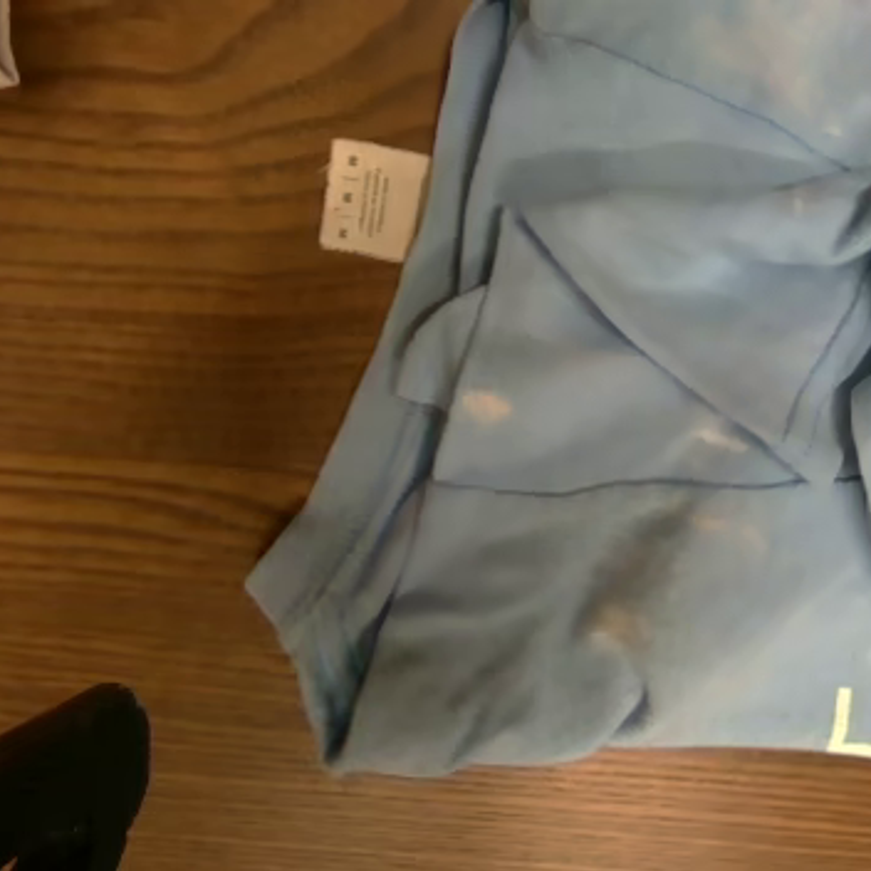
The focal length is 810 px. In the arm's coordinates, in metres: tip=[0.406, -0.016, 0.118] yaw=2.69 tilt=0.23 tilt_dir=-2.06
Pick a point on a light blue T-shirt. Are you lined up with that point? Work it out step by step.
Light blue T-shirt: pixel (832, 444)
Going straight down, the gripper lands at: (529, 490)
Error right in the image: about 0.070 m
Error up in the image: about 0.013 m
Image right, in the arm's axes = (cos(yaw), sin(yaw)) = (cos(2.69), sin(2.69)) = (-0.900, 0.436)
Image up, in the arm's axes = (-sin(yaw), cos(yaw)) = (-0.436, -0.900)
Move = error right * image right + error up * image up = 0.070 * (-0.900, 0.436) + 0.013 * (-0.436, -0.900) = (-0.069, 0.019) m
Target = tip + move = (0.406, -0.016) + (-0.069, 0.019) = (0.337, 0.003) m
Length of the move = sqrt((-0.069)^2 + 0.019^2) = 0.072 m
Lined up (within 0.02 m)? 0.072 >= 0.02, so no
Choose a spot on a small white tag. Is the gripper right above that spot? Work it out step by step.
Small white tag: pixel (374, 171)
Going straight down, the gripper lands at: (529, 490)
Error right in the image: about -0.038 m
Error up in the image: about 0.076 m
Image right, in the arm's axes = (cos(yaw), sin(yaw)) = (cos(2.69), sin(2.69)) = (-0.900, 0.436)
Image up, in the arm's axes = (-sin(yaw), cos(yaw)) = (-0.436, -0.900)
Move = error right * image right + error up * image up = -0.038 * (-0.900, 0.436) + 0.076 * (-0.436, -0.900) = (0.001, -0.085) m
Target = tip + move = (0.406, -0.016) + (0.001, -0.085) = (0.407, -0.101) m
Length of the move = sqrt(0.001^2 + (-0.085)^2) = 0.085 m
Lined up (within 0.02 m)? 0.085 >= 0.02, so no
